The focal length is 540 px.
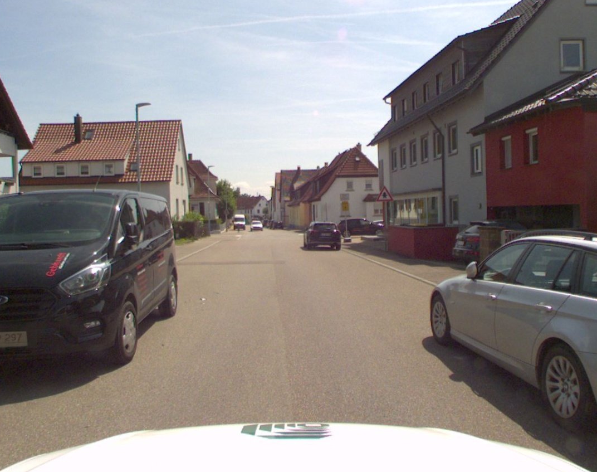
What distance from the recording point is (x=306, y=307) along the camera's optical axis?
958 cm

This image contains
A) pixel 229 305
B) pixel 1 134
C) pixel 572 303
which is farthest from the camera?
pixel 1 134

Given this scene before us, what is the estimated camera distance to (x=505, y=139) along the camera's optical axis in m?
19.9

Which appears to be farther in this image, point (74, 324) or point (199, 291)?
point (199, 291)

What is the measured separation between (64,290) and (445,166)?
74.1 feet

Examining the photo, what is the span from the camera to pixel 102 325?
538 cm

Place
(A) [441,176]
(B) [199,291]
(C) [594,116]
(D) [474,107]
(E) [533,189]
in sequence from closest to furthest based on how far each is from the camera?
(B) [199,291] < (C) [594,116] < (E) [533,189] < (D) [474,107] < (A) [441,176]

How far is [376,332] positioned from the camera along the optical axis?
7.41 m

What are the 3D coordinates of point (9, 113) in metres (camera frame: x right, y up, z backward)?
(-16.53, 6.90, -30.04)

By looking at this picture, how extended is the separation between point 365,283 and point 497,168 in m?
9.76

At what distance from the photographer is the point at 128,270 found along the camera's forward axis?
6.12m

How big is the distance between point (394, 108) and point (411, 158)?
524cm

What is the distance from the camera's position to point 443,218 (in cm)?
2599

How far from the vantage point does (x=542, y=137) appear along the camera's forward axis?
1719 centimetres

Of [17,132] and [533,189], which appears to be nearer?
[533,189]

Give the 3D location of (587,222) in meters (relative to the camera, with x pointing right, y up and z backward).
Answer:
(7.94, 0.38, -15.18)

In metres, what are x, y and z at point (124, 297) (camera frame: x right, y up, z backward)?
(-2.01, -0.70, -6.18)

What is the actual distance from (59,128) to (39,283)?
42230mm

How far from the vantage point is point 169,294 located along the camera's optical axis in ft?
28.1

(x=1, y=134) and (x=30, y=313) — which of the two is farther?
(x=1, y=134)

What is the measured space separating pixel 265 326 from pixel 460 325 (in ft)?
8.97

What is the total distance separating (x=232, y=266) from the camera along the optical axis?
61.6ft

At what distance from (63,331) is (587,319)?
4.41 m
